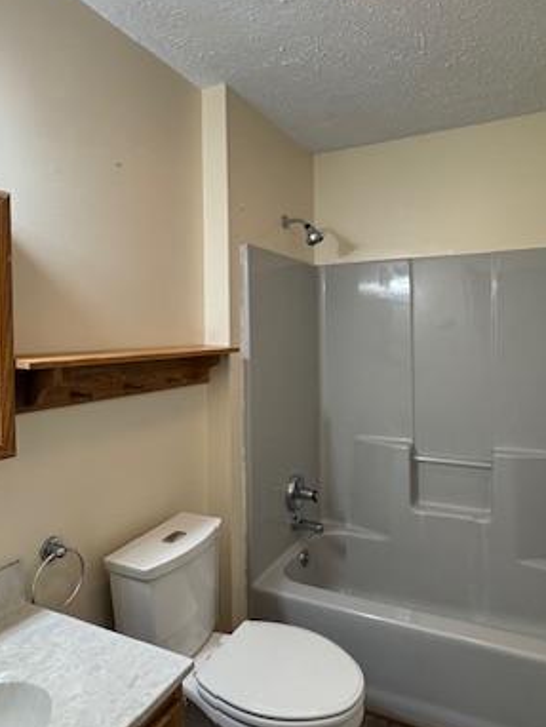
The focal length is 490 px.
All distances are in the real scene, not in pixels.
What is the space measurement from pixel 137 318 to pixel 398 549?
174 centimetres

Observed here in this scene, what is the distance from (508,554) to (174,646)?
1571 millimetres

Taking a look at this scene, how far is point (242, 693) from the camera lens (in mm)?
1375

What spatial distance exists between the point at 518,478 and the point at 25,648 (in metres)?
2.01

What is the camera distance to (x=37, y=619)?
124cm

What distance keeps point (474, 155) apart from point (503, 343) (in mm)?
917

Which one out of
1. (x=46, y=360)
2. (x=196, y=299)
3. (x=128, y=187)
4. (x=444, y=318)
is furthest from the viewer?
(x=444, y=318)

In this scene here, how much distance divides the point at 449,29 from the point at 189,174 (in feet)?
3.37

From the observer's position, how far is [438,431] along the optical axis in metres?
2.42

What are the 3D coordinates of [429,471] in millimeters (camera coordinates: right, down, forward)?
(795, 537, 2456)

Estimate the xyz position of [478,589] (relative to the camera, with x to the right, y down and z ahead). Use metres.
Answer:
(0.98, 1.06, 2.31)

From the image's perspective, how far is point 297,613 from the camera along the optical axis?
1.99m

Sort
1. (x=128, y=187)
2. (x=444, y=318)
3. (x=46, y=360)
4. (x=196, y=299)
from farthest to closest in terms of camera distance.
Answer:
(x=444, y=318) > (x=196, y=299) > (x=128, y=187) > (x=46, y=360)

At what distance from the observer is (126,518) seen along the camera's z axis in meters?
1.61

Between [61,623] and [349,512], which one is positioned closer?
[61,623]

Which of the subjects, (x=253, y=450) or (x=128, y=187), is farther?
(x=253, y=450)

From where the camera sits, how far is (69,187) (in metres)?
1.40

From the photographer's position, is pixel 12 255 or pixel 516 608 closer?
pixel 12 255

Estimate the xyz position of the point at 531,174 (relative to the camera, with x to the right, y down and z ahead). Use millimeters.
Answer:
(1199, -877, 2157)

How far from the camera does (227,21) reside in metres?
1.49

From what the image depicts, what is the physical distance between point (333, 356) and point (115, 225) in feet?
4.77

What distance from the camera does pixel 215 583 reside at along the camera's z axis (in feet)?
5.63

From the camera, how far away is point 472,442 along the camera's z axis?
7.70 feet
